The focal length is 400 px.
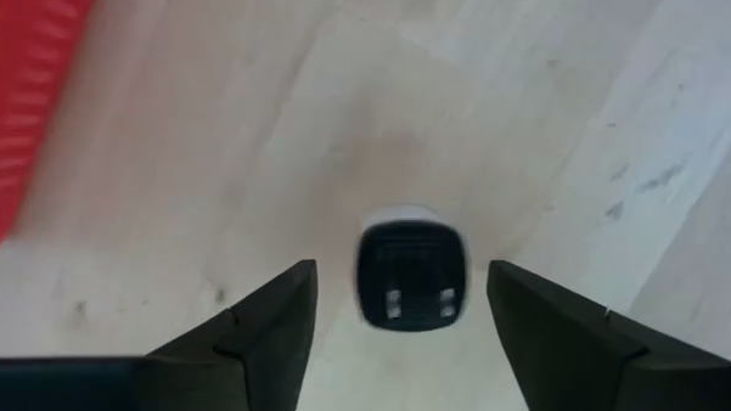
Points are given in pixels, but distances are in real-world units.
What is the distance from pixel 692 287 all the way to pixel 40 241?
8.95 inches

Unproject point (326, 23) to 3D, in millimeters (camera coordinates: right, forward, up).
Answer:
(-12, 124, 57)

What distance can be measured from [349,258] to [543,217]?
0.07 metres

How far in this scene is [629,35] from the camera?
124mm

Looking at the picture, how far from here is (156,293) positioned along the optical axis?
5.38 inches

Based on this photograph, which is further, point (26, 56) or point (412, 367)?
point (412, 367)

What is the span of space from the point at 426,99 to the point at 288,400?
3.73 inches

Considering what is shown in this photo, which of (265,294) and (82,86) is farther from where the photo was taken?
(82,86)

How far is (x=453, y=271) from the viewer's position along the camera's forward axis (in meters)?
0.11

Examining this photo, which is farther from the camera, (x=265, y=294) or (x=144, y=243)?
(x=144, y=243)

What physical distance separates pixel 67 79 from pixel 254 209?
0.07 meters

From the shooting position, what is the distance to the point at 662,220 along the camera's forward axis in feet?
0.44

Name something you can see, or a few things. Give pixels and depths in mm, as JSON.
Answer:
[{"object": "small black-and-white charger plug", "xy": [412, 277], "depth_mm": 108}]

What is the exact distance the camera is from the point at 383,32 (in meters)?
0.12

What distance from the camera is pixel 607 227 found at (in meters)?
0.13

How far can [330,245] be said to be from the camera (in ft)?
0.44

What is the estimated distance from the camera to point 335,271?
0.446 ft

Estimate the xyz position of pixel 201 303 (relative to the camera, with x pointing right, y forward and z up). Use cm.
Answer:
(-5.7, 13.7, -3.4)
